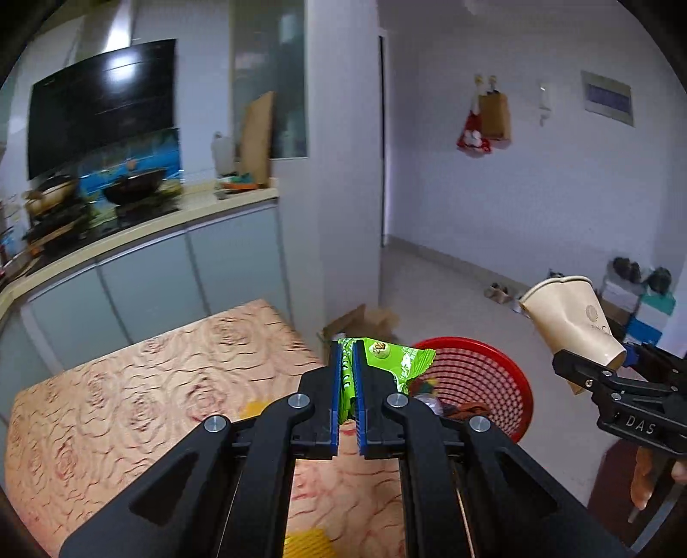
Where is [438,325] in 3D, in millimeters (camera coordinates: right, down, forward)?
(549, 229, 1450)

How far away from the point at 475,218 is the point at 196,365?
1.988 metres

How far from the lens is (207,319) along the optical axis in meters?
0.419

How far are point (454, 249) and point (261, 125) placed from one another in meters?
1.720

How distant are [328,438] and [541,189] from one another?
6.285 feet

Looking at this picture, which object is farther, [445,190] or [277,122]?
[445,190]

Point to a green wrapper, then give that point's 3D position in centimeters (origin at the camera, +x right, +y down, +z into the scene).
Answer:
(395,356), at (2.6, 3.5, 12.7)

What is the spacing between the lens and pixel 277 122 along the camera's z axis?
0.857 m

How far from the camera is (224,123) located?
3.807 ft

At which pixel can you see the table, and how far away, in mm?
[129,386], 272 mm

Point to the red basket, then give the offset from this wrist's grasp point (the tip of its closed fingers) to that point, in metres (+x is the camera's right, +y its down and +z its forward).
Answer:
[506, 373], offset (0.244, 0.096, 0.193)

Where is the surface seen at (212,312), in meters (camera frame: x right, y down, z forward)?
(-0.532, 0.109, 0.987)

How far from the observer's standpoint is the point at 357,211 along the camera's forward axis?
95.7 centimetres

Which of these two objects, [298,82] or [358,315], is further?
[358,315]

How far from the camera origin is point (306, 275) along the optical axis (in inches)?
41.19

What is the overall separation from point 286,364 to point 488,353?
29.9cm

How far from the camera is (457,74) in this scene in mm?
1337

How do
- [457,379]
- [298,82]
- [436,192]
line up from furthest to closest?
[436,192]
[298,82]
[457,379]

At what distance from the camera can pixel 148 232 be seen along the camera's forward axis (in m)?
0.705

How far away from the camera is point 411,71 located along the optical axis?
1576 millimetres
